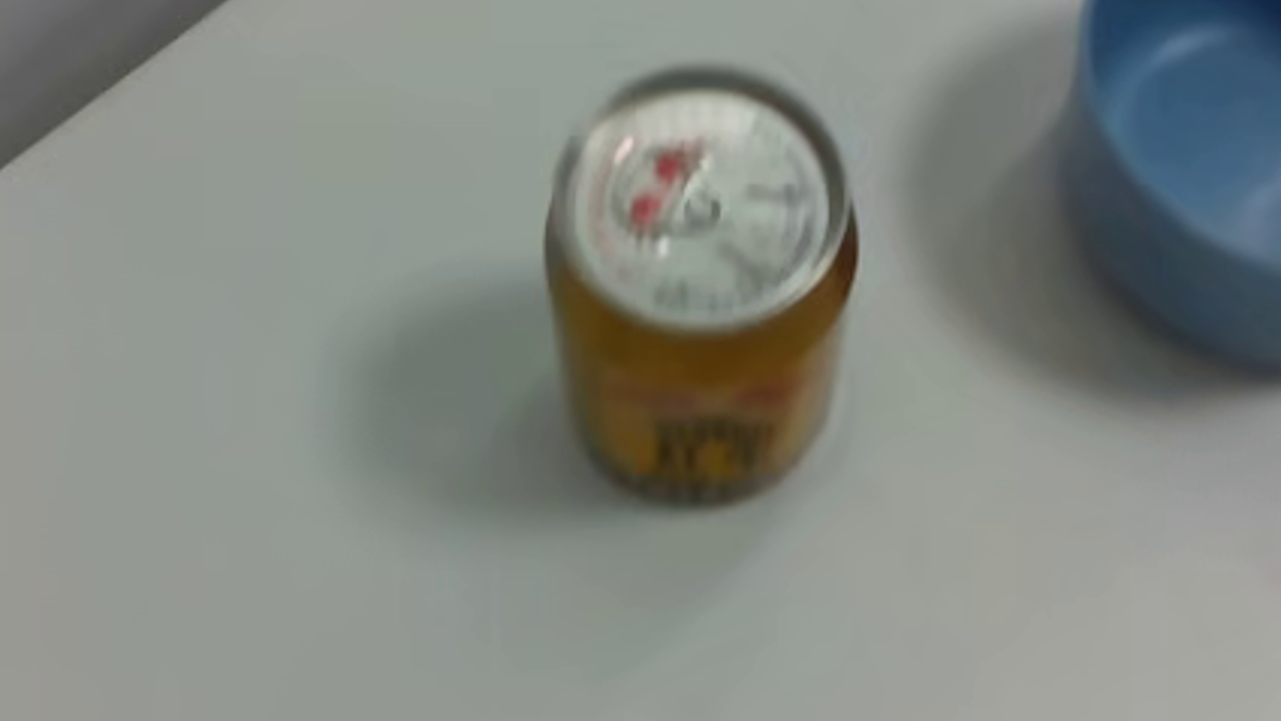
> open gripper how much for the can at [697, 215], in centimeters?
about 6.0 cm
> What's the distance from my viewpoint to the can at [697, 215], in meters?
about 0.363 m
